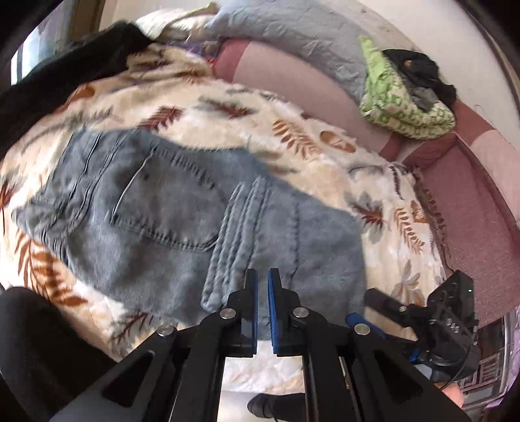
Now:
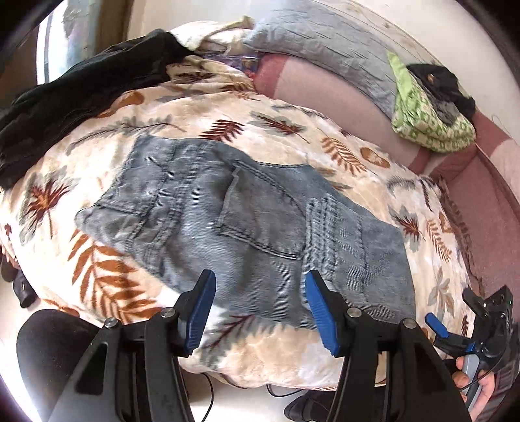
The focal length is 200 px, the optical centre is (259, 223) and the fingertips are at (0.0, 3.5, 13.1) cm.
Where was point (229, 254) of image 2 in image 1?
[119, 245]
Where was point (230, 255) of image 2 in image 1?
[120, 246]
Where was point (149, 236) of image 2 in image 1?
[61, 228]
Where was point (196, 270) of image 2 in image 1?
[91, 261]
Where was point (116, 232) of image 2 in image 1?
[35, 226]
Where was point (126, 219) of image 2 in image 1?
[45, 213]
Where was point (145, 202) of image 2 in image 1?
[65, 196]
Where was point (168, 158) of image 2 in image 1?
[91, 150]
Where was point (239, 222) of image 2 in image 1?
[134, 211]
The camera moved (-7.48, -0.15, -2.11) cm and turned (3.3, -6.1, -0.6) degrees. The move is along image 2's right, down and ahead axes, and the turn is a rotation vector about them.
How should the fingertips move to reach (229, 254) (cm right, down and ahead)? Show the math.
Match in image 1: (119, 245)
Lens distortion: too large to triangulate
Depth by eye ≈ 16.7 cm
Right of the camera = (x - centre x) · depth / focal length = (229 - 259) · 16.7 / 200 = -2.5 cm
Down from the camera = (y - centre y) · depth / focal length = (254 - 223) · 16.7 / 200 = 2.6 cm
From the fingertips = (right, down, depth) - fingertips = (-2.5, 2.6, 16.7) - (0.0, 3.5, 13.1) = (-2.5, -0.9, 3.6) cm
Is that point where the fingertips would close? no
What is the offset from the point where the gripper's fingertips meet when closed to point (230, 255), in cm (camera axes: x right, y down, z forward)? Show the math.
Match in image 1: (120, 246)
Lens distortion: too large to triangulate
Depth by eye ≈ 16.7 cm
Right of the camera = (x - centre x) · depth / focal length = (230 - 259) · 16.7 / 200 = -2.4 cm
Down from the camera = (y - centre y) · depth / focal length = (255 - 223) · 16.7 / 200 = 2.7 cm
From the fingertips = (right, down, depth) - fingertips = (-2.4, 2.7, 16.7) - (0.0, 3.5, 13.1) = (-2.4, -0.8, 3.6) cm
Is that point where the fingertips would close? no
